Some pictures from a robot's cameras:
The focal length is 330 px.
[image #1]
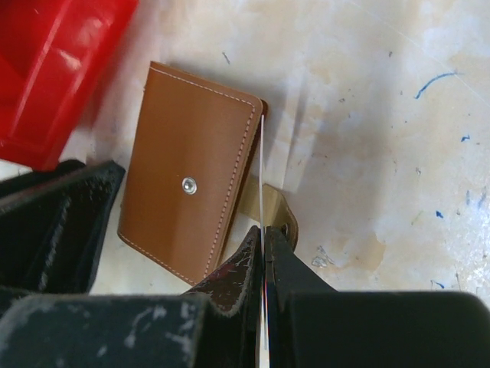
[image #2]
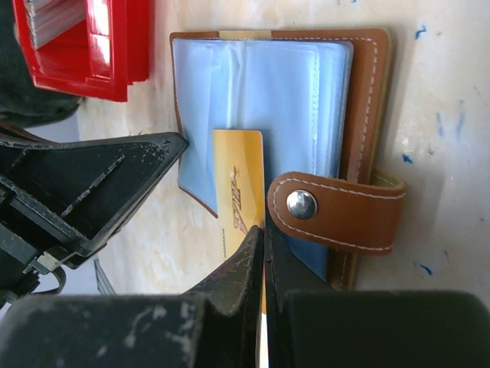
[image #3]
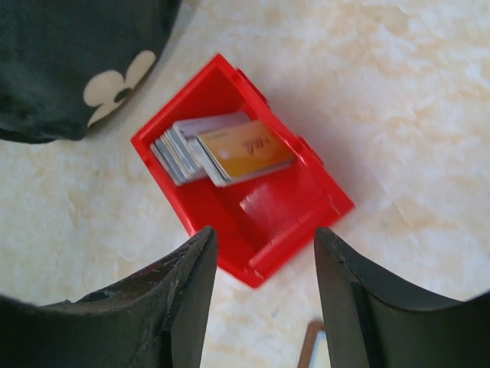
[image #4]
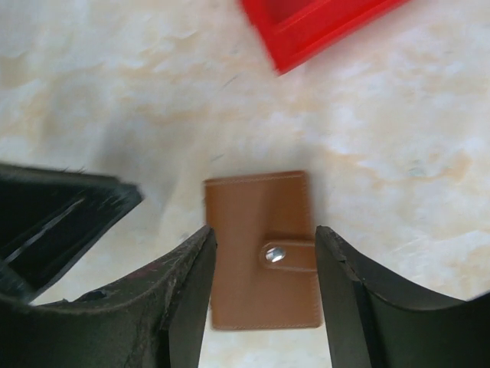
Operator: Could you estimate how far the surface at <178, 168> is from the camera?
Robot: Somewhere near 0.254 meters.
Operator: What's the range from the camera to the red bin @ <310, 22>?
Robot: Roughly 0.191 meters from the viewpoint.
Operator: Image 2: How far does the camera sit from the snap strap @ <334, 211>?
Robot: Somewhere near 0.097 meters.
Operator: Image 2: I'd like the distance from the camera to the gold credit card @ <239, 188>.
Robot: 0.160 meters.
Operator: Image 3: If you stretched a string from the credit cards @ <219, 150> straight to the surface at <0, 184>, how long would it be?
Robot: About 0.414 meters apart.
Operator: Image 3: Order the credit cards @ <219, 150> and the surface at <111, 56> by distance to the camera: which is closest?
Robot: The credit cards @ <219, 150>.
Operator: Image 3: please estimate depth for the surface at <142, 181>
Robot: I'd say 0.413 meters.
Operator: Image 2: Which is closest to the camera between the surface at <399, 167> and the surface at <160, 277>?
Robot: That's the surface at <399, 167>.
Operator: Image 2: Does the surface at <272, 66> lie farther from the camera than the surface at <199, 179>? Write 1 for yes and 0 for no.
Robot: 0
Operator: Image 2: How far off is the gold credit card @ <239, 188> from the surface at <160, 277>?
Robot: The distance is about 0.226 meters.
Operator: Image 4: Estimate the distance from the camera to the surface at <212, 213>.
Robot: That's 0.233 meters.
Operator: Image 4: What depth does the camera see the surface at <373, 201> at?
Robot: It's roughly 0.219 meters from the lens.
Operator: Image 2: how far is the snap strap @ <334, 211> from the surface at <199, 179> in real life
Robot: The distance is about 0.121 meters.
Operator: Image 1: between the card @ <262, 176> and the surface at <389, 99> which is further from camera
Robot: The card @ <262, 176> is the farther one.
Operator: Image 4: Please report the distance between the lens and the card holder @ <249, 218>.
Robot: Its depth is about 0.224 meters.
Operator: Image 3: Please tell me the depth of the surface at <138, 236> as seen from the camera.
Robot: The surface at <138, 236> sits about 0.403 meters away.
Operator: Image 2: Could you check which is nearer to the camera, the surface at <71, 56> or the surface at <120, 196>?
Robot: I'd say the surface at <120, 196>.
